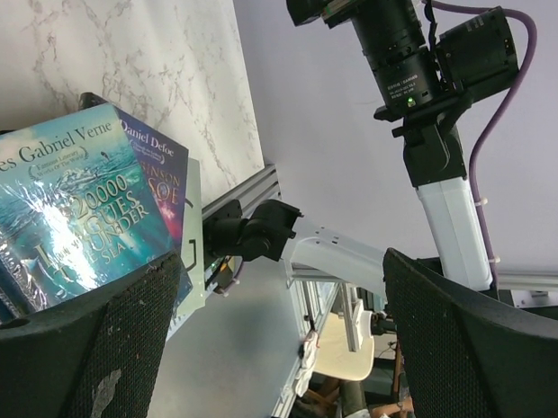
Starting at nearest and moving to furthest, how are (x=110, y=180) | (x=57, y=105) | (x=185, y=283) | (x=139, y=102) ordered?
(x=110, y=180)
(x=57, y=105)
(x=185, y=283)
(x=139, y=102)

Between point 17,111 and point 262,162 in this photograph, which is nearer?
point 17,111

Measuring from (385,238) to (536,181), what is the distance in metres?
0.31

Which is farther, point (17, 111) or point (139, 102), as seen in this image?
point (139, 102)

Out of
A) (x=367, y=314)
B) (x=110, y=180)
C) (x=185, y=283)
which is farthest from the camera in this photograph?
(x=367, y=314)

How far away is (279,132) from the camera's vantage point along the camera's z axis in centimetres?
81.1

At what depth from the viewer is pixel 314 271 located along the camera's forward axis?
905 millimetres

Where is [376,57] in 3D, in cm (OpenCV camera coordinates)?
(9.5, -14.8, 34.0)

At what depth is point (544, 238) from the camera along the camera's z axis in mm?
685

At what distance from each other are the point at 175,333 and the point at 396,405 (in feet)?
9.12

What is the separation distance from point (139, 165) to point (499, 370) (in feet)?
1.13

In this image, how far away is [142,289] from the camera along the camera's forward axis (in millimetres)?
108

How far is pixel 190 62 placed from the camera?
56.7 cm

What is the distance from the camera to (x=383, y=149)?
2.420ft

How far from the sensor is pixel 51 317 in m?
0.08

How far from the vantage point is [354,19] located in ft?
1.09

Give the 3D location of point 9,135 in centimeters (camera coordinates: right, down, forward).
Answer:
(-18.9, -5.2, 24.7)

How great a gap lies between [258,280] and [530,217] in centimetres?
55.9

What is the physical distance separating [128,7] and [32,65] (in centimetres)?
16.9

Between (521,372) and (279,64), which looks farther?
(279,64)

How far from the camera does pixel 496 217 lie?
0.70 metres

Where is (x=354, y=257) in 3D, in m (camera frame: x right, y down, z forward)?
(0.107, 0.069, 0.503)

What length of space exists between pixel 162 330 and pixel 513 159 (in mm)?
729
